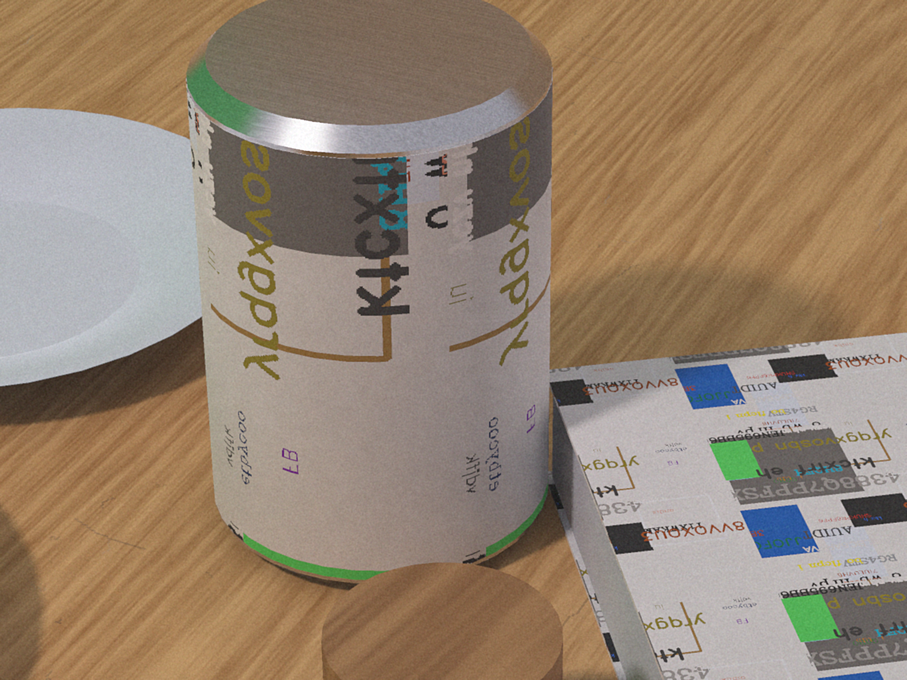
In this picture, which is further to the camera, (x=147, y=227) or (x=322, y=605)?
(x=147, y=227)

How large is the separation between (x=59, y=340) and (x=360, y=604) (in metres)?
0.179

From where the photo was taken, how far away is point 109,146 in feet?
2.365

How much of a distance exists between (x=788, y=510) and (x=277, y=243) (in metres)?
0.117

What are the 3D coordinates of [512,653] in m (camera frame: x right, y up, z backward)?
(0.011, -0.056, -0.487)

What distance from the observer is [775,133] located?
751 millimetres

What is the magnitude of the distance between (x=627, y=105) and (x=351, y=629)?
30.5cm

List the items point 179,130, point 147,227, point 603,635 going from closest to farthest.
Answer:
point 603,635 → point 147,227 → point 179,130

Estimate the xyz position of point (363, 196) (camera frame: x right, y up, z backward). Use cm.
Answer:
(-1.7, 2.8, -52.1)

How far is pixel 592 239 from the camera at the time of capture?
702mm

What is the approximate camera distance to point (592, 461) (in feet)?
1.855

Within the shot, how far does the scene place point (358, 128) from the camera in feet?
1.698

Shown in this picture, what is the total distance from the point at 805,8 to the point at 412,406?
0.318m

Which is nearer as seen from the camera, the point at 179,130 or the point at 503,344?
the point at 503,344

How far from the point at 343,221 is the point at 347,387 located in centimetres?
3.8

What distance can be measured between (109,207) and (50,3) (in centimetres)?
14.4

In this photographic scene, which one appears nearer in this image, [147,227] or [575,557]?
[575,557]

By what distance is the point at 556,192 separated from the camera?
0.724 metres

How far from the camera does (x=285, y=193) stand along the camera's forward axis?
1.722 feet

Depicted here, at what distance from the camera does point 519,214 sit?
541 mm

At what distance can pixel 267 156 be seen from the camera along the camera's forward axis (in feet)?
1.714

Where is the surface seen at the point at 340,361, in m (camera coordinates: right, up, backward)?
(-0.023, -0.004, -0.541)

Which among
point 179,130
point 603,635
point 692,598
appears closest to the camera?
point 692,598
